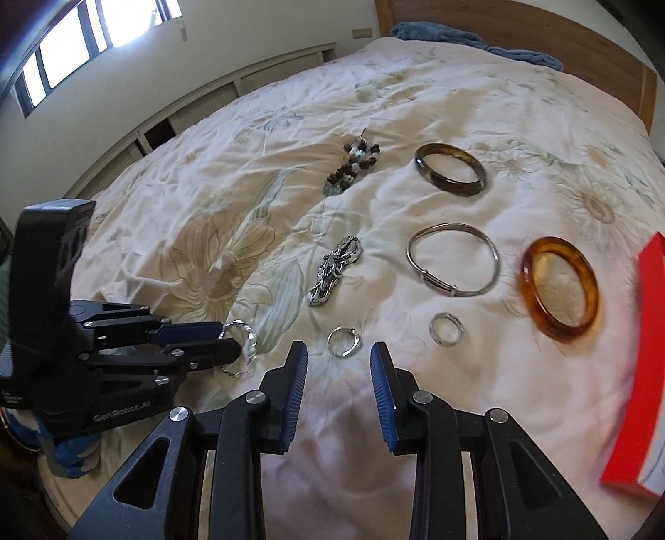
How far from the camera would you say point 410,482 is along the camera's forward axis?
9.7 centimetres

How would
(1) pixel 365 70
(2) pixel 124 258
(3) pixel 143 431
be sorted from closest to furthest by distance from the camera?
(3) pixel 143 431 < (2) pixel 124 258 < (1) pixel 365 70

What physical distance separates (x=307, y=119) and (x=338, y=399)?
1.228 ft

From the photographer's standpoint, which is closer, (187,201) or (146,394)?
(146,394)

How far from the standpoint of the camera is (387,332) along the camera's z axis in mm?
146

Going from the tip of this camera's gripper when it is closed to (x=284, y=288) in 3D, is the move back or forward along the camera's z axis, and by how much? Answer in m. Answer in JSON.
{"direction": "forward", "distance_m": 0.046}

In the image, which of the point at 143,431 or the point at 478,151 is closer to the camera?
the point at 143,431

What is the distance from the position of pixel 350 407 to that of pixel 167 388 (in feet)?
0.308

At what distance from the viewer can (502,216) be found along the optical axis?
0.588 ft

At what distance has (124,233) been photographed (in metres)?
0.268

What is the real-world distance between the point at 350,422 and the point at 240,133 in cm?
40.8

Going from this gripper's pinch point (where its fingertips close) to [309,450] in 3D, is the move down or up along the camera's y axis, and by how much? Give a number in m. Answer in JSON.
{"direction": "down", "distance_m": 0.046}

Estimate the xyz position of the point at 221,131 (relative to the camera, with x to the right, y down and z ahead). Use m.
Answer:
(-0.250, -0.326, 0.437)

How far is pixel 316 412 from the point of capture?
122 mm

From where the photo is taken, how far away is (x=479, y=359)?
0.407ft

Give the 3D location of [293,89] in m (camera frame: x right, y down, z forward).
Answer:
(-0.132, -0.565, 0.584)

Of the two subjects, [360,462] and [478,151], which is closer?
[360,462]

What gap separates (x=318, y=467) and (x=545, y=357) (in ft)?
0.470

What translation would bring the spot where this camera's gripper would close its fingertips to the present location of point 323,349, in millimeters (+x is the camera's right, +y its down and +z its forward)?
(-10, 2, 17)

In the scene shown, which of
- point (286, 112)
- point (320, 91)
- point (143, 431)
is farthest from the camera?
point (320, 91)

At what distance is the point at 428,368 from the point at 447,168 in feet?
0.646

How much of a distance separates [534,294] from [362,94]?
0.451 meters

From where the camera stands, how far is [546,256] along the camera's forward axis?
0.468 ft

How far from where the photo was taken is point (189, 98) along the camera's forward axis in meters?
0.928

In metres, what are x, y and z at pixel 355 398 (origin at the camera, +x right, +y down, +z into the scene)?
(0.009, 0.060, 0.124)

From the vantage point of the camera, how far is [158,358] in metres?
0.112

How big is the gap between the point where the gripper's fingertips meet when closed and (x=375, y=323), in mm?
34
